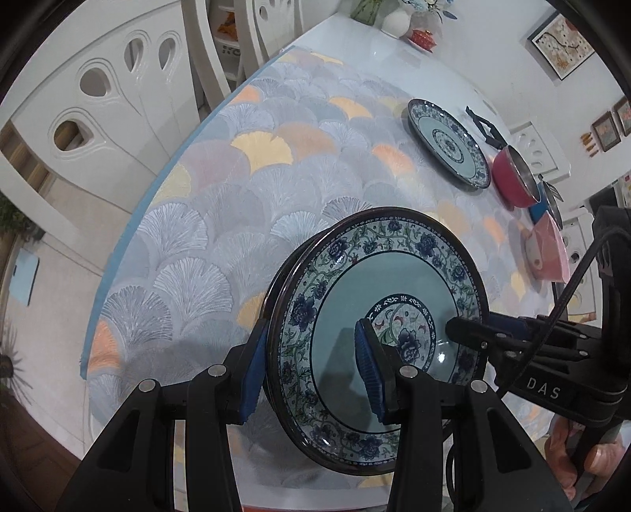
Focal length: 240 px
Operator: nearer the camera? the point at (291, 385) or the point at (497, 246)
Answer in a sentence.
Robot: The point at (291, 385) is closer to the camera.
Operator: how far the point at (286, 324) from the point at (312, 338)
Tell me briefly.
Robot: Somewhere around 0.7in.
Operator: What's the depth to the point at (124, 240)? Answer in a sentence.
Robot: The point at (124, 240) sits about 5.2in away.
Operator: How far away from the viewer does the point at (467, 330) sit? Answer in a sentence.
Robot: I'd say 5.3in.
Operator: Depth reading at the point at (312, 338)? Tell me briefly.
Robot: Looks like 4.7in.
Operator: Find the distance between the point at (286, 324) and the camera. Answer in a sentence.
Robot: That's 4.4in.
Operator: Quick one: depth of the point at (183, 412)? Answer in a sentence.
Robot: It's about 2.5in away.
Operator: how far apart the point at (183, 412) and the point at (291, 385)
Answer in a sentence.
Robot: They're about 2.2in apart.
